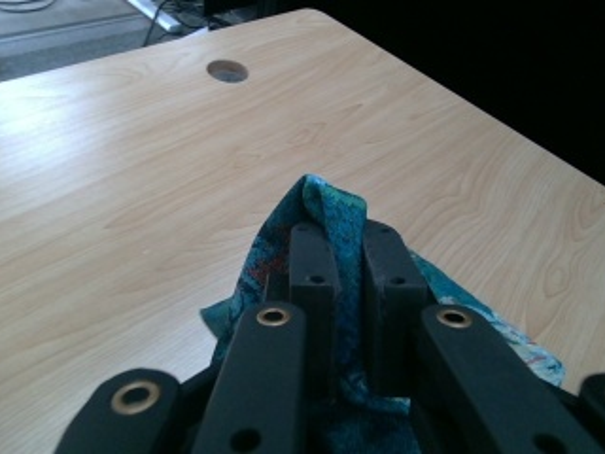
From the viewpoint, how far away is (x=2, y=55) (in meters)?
1.413

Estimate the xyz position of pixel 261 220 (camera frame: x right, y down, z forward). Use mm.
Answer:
(-34, -6, 348)

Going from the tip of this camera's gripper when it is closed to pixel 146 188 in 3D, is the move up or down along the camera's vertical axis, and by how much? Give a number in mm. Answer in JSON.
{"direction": "up", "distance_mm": 40}

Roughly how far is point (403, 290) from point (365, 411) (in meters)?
0.035

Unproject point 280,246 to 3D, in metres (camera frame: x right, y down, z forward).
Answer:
(-0.006, 0.006, 0.123)

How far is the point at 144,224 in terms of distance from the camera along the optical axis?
32.2cm

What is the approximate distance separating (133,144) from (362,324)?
0.343 m

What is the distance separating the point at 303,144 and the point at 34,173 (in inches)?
9.50

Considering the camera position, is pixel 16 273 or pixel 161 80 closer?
pixel 16 273

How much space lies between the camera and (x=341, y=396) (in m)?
0.094

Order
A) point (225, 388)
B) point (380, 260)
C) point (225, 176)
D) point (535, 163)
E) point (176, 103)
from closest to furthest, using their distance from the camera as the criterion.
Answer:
point (225, 388), point (380, 260), point (225, 176), point (176, 103), point (535, 163)

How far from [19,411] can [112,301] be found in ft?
0.254

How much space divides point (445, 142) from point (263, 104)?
0.709 feet

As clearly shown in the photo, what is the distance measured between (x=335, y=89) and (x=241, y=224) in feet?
0.832

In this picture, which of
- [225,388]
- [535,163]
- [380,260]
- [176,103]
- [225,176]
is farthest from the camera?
[535,163]

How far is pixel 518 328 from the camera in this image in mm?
332

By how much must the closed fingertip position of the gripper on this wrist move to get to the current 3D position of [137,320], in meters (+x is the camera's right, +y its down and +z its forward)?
(-0.119, 0.054, 0.157)

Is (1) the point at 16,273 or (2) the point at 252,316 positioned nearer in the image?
(2) the point at 252,316

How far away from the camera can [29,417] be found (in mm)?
224

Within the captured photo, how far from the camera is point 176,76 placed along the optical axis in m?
0.456

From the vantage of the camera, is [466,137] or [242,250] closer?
[242,250]

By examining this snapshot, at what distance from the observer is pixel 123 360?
9.97 inches

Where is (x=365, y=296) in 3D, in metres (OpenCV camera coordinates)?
(0.014, 0.015, 0.088)

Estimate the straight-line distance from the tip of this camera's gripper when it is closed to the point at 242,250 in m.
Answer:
0.219

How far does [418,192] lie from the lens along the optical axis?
415 mm

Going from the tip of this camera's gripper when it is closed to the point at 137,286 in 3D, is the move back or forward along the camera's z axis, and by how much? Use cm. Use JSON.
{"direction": "forward", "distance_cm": 17.3}

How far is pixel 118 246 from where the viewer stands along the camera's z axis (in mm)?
304
